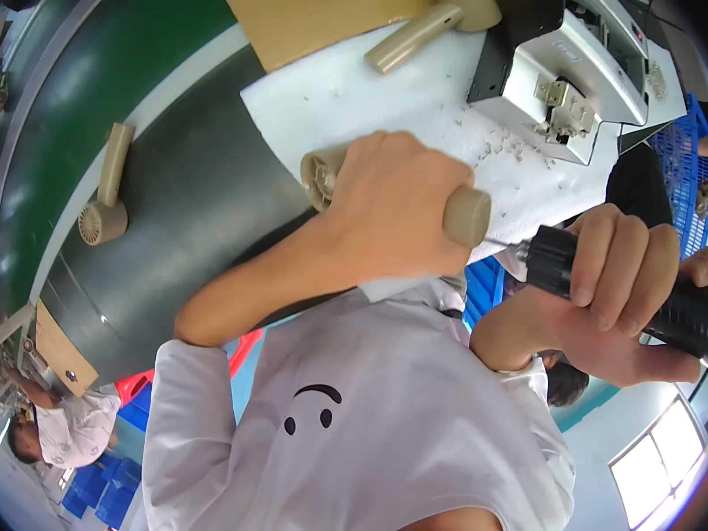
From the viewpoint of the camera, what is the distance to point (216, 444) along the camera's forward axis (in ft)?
0.51

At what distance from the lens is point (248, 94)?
0.714ft

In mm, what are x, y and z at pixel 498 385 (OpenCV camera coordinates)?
(166, 135, 257)

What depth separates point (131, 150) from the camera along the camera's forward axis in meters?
0.23

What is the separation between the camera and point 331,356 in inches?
10.37

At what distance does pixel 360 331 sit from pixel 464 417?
145mm

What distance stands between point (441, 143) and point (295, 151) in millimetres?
147

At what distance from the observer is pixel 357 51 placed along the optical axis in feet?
0.67

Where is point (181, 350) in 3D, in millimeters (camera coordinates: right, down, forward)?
(-163, 83, 214)

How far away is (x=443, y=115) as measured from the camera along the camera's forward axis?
0.23 metres

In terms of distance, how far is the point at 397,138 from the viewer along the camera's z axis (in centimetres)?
13.6

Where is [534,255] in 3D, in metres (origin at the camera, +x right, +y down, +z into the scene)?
(0.091, -0.004, 0.115)

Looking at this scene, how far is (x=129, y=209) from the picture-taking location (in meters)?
0.27

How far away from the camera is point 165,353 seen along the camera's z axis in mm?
211
